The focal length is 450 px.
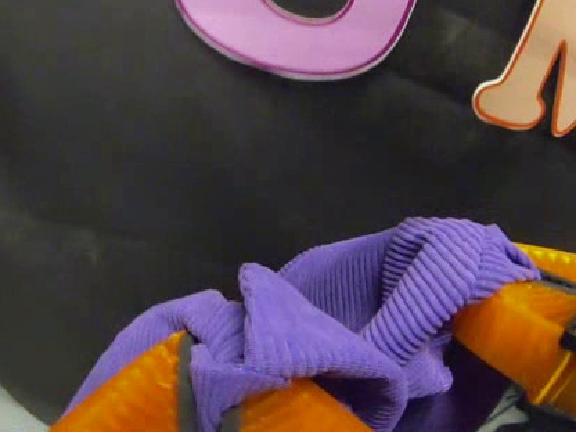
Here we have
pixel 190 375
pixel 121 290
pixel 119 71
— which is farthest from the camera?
pixel 121 290

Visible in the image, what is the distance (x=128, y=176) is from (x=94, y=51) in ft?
0.501

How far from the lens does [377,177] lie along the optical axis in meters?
0.478

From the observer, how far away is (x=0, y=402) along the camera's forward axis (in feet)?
1.733

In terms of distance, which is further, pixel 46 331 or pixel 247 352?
pixel 46 331

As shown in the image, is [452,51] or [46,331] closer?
[452,51]

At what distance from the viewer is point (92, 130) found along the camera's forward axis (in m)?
0.410

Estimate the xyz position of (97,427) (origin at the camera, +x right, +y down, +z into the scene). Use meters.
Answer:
(-0.040, 0.058, 0.086)

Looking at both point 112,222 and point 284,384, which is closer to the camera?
point 284,384

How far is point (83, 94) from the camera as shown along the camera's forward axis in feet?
1.307

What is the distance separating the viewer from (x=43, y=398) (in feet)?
1.657

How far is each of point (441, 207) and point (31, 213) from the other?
466 mm

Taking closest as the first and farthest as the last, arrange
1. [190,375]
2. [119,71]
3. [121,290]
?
[190,375], [119,71], [121,290]

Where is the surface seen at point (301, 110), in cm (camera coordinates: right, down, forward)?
(1.5, -12.0, 43.5)

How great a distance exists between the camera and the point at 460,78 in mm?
420

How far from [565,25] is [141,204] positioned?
0.508 meters

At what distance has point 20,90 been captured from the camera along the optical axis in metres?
0.383

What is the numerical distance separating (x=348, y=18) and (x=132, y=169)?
283mm

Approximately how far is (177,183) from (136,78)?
132 mm

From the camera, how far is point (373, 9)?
0.390 meters

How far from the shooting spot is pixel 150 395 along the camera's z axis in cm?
10.4

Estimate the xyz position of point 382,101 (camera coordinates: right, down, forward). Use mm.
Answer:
(101, -129, 436)

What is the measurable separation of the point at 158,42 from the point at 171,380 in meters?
0.389
